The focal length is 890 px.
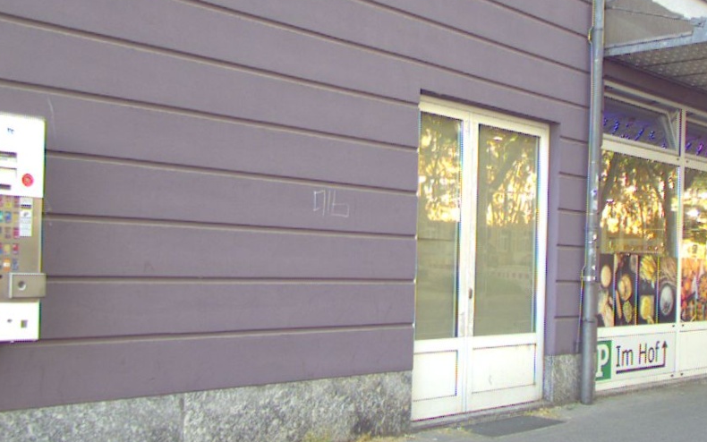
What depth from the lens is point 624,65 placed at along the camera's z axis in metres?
8.83

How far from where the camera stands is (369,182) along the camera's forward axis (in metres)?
6.20

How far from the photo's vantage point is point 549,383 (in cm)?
799

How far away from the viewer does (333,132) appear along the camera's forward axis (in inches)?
235

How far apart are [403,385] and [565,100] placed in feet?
10.1

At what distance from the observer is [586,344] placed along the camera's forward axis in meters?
8.22

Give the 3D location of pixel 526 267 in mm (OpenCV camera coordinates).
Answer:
(1516, 404, 7883)

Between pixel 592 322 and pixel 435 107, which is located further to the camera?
pixel 592 322

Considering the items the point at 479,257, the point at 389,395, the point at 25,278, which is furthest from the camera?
the point at 479,257

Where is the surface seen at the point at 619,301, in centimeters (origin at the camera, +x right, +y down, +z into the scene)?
(265, 79, 898)

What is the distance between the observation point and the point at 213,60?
525 cm

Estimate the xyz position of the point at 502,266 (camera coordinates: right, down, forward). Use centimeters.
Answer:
(127, 38, 762)

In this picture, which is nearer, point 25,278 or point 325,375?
point 25,278

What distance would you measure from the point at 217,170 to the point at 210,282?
0.64 metres

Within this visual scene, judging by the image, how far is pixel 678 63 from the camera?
30.0ft

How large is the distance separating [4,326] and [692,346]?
830 centimetres

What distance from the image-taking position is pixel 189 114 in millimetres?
5113

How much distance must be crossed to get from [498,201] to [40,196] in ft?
14.4

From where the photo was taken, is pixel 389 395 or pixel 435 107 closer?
pixel 389 395

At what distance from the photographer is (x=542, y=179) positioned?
26.1 ft

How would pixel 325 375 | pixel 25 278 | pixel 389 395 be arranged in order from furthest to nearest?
pixel 389 395, pixel 325 375, pixel 25 278

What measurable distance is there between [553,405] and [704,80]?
422cm

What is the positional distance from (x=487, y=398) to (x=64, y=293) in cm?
401
